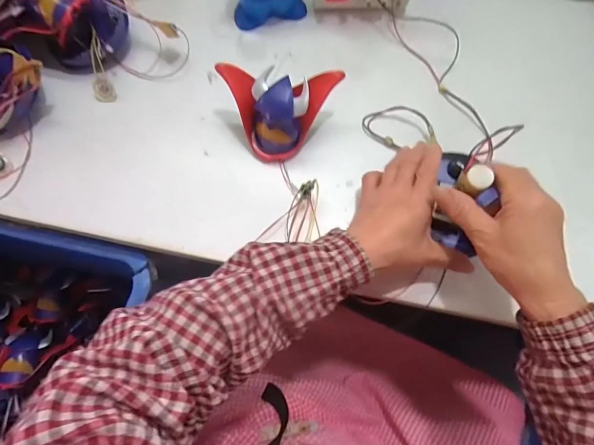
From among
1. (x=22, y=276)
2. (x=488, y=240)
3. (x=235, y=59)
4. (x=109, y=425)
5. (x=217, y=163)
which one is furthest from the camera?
(x=22, y=276)

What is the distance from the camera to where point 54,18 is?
41.0 cm

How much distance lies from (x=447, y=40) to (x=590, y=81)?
0.640ft

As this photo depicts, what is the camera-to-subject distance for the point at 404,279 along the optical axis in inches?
14.85

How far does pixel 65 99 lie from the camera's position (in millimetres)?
442

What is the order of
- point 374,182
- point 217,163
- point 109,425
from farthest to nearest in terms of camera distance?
point 217,163 → point 374,182 → point 109,425

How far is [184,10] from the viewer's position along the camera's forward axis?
1.580ft

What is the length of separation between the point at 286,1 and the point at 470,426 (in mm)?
612

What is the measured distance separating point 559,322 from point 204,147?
0.374 metres

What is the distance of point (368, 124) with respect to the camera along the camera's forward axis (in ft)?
1.438

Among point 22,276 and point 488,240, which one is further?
point 22,276

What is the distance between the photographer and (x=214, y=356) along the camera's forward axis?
26.5cm

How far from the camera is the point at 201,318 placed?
0.271 meters

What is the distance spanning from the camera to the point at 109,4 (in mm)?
441

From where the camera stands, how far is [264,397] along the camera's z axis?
1.564 ft

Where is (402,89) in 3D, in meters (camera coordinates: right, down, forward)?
(0.127, -0.161, 0.442)

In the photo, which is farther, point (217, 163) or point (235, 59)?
point (235, 59)

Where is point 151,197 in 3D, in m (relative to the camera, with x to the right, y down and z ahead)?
(-0.161, -0.028, 0.406)

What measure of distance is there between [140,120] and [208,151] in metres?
0.093

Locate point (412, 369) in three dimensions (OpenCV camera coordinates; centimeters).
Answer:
(17.7, 22.6, 56.4)

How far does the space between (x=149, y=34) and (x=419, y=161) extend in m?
0.375

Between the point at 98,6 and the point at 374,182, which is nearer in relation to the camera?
the point at 374,182

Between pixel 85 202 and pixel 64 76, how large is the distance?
17.1 cm
